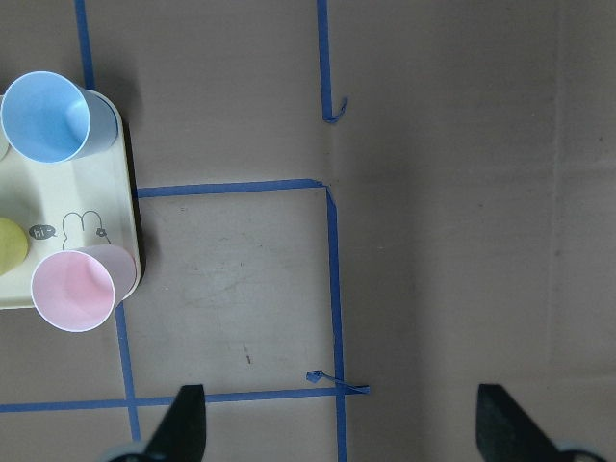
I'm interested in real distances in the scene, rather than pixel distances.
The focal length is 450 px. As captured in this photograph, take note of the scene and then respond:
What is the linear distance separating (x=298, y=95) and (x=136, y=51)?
0.557 feet

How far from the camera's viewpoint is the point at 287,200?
476 mm

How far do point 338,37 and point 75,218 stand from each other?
0.335 metres

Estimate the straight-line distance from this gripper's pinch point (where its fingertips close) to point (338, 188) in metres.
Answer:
0.332

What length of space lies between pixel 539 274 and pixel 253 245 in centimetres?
31.6

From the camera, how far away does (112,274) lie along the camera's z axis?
40.7 centimetres

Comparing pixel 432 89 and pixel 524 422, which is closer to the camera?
pixel 524 422

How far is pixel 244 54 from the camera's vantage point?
451 millimetres

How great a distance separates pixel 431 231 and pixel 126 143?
13.24 inches

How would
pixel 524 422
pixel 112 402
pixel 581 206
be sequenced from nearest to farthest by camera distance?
pixel 524 422 < pixel 581 206 < pixel 112 402

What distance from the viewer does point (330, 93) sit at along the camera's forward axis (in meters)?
0.458

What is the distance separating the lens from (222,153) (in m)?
0.467

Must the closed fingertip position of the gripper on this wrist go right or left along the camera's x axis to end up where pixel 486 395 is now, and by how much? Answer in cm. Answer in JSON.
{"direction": "right", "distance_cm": 4.2}

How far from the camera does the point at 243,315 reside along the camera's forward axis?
497mm

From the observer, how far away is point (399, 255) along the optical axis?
1.599ft

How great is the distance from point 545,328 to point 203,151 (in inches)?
16.73

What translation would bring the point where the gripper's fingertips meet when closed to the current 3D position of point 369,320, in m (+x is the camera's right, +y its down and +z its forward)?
(0.053, 0.041, 0.339)

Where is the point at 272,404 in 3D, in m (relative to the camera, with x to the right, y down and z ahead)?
(-0.043, 0.198, 0.515)

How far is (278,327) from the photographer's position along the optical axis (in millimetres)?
500

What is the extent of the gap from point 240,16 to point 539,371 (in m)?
0.506

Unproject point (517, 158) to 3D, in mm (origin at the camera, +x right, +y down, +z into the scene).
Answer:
(218, -79, 471)

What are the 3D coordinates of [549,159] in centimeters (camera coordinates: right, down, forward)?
(25.3, -7.8, 47.2)

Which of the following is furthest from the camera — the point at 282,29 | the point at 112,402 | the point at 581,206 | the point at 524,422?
the point at 112,402

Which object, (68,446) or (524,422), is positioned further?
(68,446)

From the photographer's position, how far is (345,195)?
476 millimetres

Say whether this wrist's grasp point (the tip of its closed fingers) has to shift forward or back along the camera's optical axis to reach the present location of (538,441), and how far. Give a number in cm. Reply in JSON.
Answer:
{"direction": "back", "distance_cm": 4.9}
